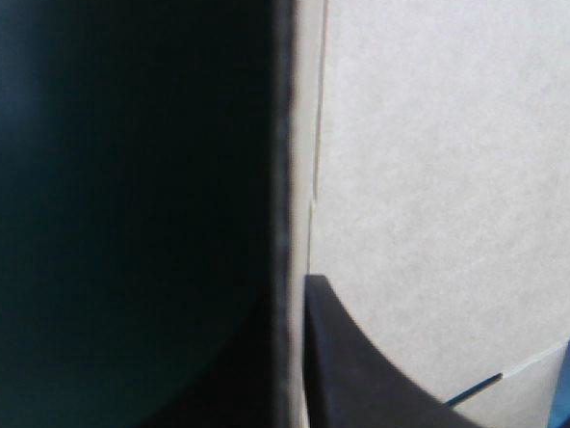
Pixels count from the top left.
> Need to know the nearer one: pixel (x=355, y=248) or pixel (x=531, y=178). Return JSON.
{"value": "pixel (x=355, y=248)"}
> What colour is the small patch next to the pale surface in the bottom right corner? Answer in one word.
Blue
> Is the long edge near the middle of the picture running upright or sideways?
Upright
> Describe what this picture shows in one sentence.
A close-up view with a very dark area filling the left side, a pale edge running down the middle, and a light grey speckled surface on the right with a dark shape at the bottom.
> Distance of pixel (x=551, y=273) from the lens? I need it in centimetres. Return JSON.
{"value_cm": 26.0}
